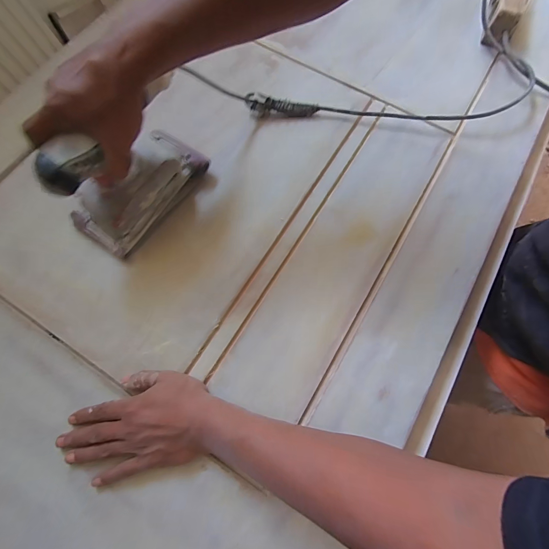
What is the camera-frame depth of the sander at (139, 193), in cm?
36.1
